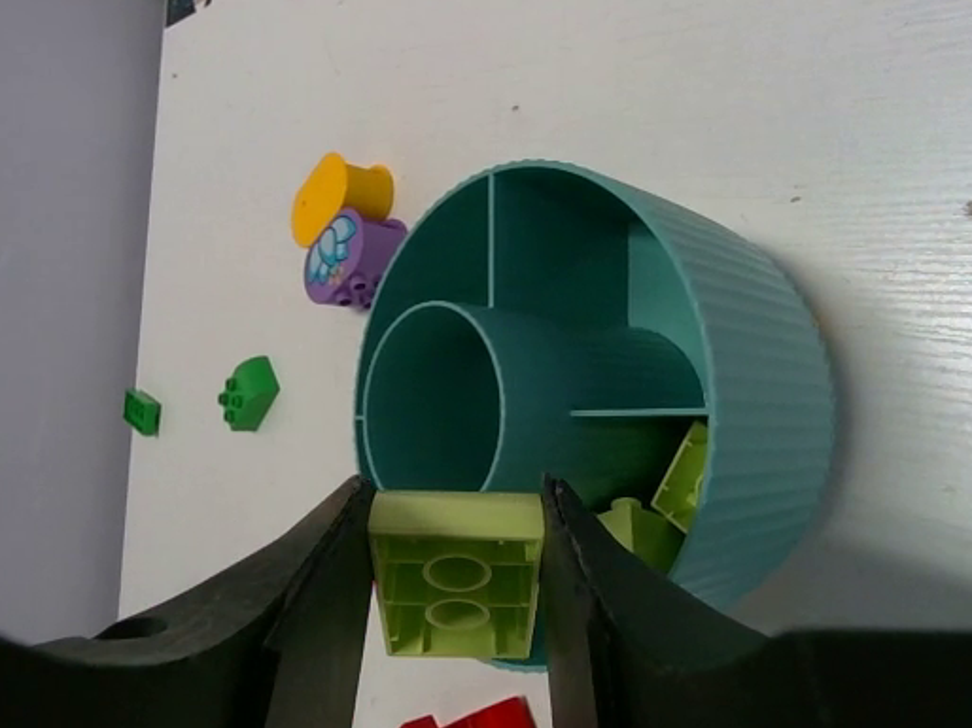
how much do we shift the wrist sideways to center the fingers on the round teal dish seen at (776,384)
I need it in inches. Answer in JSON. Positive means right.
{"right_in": 3.1}
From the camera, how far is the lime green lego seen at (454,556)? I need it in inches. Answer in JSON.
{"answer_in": 5.6}
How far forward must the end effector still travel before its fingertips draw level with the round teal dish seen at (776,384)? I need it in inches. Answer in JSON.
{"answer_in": 1.7}
